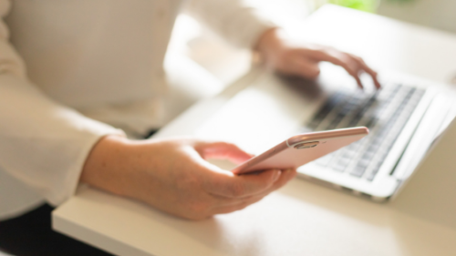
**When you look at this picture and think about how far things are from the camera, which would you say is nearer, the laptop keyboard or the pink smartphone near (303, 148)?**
pink smartphone

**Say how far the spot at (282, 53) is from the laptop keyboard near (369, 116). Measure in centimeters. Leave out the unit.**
15.9

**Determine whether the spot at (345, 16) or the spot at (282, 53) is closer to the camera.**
spot at (282, 53)

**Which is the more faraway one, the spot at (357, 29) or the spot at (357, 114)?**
spot at (357, 29)

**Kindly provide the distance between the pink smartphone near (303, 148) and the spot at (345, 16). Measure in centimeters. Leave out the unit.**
60.5

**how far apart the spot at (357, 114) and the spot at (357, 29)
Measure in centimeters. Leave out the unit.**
31.5

